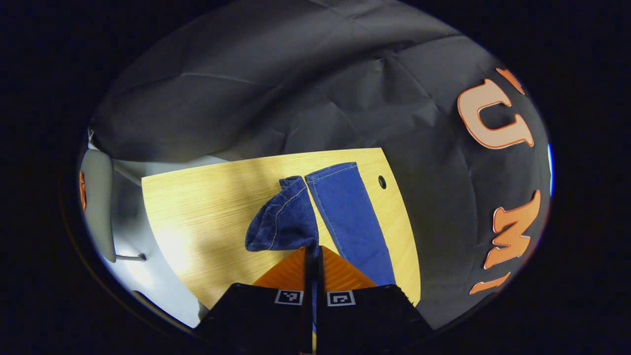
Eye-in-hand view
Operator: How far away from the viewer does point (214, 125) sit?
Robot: I'd say 540mm.
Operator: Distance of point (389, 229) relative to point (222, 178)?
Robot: Roughly 551mm in a straight line.
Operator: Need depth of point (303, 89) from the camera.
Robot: Maybe 564mm.
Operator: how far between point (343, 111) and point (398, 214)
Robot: My estimate is 578mm.
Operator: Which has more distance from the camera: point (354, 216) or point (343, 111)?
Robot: It's point (343, 111).
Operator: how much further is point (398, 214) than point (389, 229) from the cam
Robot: Point (398, 214) is farther by 80mm.
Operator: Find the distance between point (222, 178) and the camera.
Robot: I'd say 229mm.
